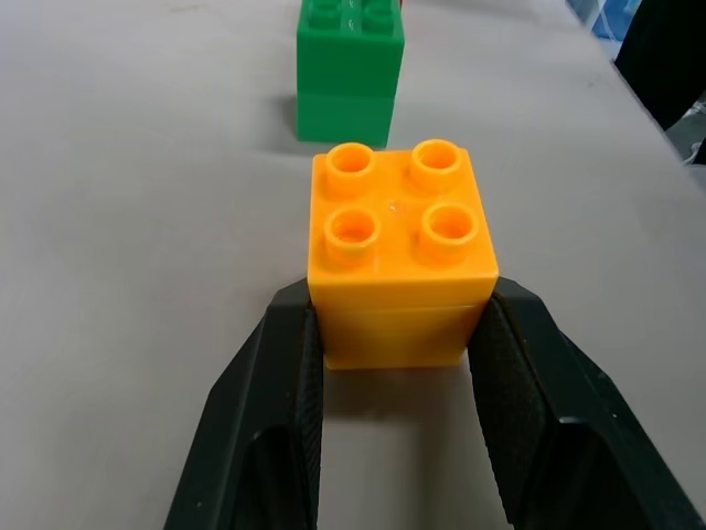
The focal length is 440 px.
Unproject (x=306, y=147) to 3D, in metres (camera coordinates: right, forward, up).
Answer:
(-0.015, 0.141, 0.038)

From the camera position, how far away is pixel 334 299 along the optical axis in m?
0.08

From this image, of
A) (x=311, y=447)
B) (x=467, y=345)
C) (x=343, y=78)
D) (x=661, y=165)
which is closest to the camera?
(x=311, y=447)

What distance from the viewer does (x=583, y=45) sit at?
0.706 feet

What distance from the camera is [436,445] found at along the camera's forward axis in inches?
3.31

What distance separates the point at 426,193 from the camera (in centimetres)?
8.5

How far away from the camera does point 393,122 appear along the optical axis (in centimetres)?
15.3

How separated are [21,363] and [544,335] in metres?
0.10

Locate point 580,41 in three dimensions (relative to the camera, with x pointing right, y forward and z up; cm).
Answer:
(11.5, 21.8, 11.3)

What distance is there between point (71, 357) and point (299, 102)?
0.306ft

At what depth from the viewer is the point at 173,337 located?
0.313 feet

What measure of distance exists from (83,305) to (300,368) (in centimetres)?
6.2

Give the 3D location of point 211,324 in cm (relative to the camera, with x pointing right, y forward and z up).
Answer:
(-3.2, 9.7, -1.3)

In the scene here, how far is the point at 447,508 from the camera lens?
0.08m

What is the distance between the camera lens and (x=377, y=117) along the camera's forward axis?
0.14m

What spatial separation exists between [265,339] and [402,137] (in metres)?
0.10

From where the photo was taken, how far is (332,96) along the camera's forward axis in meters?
0.13

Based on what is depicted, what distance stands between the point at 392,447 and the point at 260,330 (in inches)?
1.34

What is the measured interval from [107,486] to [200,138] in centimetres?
10.2

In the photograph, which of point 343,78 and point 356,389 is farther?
point 343,78

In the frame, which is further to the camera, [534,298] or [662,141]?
[662,141]

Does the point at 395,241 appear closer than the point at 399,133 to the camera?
Yes

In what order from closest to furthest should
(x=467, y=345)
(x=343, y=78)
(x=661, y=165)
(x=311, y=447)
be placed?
(x=311, y=447) → (x=467, y=345) → (x=343, y=78) → (x=661, y=165)
